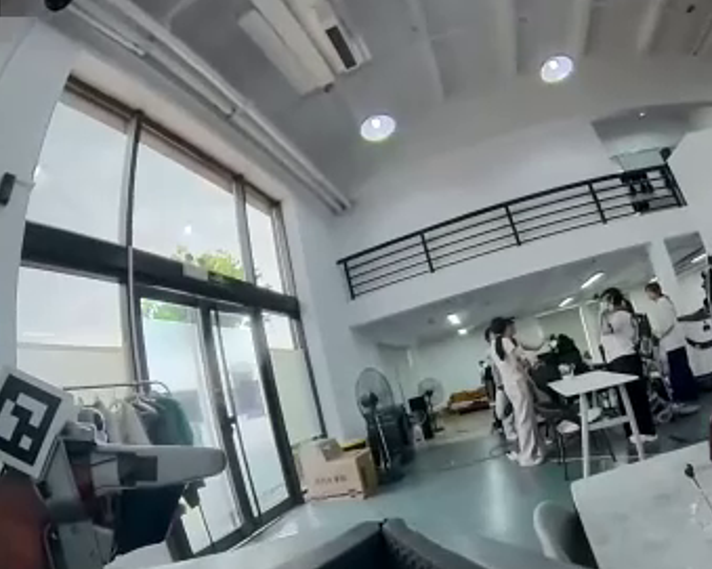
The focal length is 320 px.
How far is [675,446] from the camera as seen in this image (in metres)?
1.62

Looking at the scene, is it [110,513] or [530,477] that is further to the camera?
[530,477]

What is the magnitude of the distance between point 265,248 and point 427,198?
2.78 metres

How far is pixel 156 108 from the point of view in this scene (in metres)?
2.99

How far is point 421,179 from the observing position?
5.55m

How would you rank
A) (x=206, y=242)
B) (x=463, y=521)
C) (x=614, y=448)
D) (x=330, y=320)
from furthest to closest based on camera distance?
1. (x=330, y=320)
2. (x=206, y=242)
3. (x=614, y=448)
4. (x=463, y=521)

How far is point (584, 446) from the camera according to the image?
182.4 centimetres

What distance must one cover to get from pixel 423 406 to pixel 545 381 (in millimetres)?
4188

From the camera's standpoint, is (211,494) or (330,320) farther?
(330,320)

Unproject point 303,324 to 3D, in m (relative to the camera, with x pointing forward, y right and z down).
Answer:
(4.463, -0.745, 0.547)

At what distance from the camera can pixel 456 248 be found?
506.7cm

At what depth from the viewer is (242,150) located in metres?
3.97

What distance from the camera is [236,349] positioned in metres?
3.23

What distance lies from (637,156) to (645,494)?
7.97m

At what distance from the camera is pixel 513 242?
15.600ft

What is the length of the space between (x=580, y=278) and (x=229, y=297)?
553.0cm

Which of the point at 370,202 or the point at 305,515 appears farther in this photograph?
the point at 370,202

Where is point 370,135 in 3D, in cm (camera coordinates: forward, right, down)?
(472.5, 19.0, -222.2)

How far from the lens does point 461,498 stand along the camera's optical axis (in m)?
2.17

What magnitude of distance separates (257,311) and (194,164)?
1.91 metres

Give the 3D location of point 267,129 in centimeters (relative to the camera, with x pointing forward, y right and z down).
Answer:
(397.9, -110.6, -197.9)

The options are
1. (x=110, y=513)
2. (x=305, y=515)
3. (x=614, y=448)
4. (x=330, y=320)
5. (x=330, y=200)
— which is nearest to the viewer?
(x=110, y=513)

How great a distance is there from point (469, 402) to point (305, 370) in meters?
5.11
